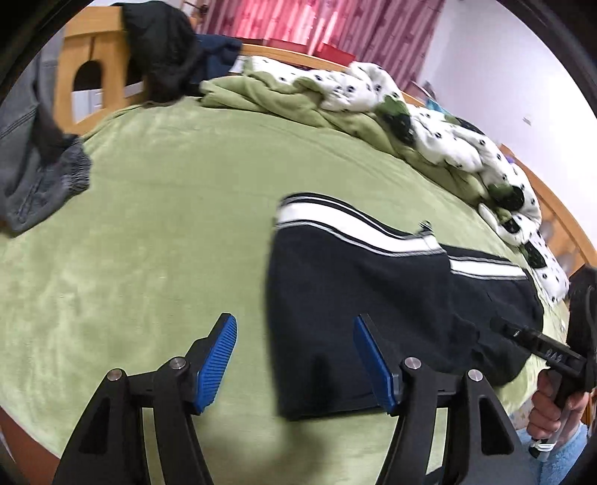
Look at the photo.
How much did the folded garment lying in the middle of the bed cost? The photo can't tell.
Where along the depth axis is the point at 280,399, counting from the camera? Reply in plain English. 0.158 metres or so.
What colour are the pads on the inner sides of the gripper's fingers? The pads are blue.
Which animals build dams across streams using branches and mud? Beavers build dams out of branches and mud.
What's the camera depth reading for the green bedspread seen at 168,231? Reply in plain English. Looks like 0.239 metres.
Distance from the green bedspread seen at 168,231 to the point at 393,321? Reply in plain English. I'd say 0.266 metres.
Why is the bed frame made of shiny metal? The bed frame isn't shiny metal; it looks like light-coloured wood.
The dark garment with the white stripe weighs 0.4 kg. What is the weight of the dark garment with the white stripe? 0.4 kg
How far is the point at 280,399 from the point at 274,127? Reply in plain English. approx 0.630 metres
